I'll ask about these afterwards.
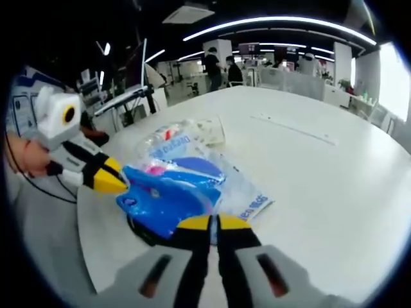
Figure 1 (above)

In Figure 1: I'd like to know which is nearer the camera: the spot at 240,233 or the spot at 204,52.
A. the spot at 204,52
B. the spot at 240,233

B.

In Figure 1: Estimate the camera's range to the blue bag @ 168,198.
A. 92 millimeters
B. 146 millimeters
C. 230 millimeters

B.

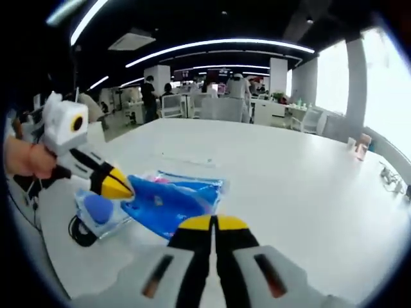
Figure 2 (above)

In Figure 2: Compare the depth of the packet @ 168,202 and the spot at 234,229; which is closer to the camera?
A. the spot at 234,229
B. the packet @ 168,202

A.

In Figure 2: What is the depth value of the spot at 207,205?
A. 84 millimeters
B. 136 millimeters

B.

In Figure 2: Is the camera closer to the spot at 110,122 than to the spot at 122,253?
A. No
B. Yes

A.

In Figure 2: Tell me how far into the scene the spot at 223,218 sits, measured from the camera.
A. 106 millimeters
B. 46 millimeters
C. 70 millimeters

A.

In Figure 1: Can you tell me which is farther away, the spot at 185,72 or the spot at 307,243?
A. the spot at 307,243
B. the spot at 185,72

B.

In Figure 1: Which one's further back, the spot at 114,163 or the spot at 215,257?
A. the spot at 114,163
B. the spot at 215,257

A.

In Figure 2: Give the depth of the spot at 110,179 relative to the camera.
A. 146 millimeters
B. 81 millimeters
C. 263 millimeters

A.

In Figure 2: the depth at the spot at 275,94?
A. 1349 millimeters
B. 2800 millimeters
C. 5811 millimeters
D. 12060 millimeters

B.

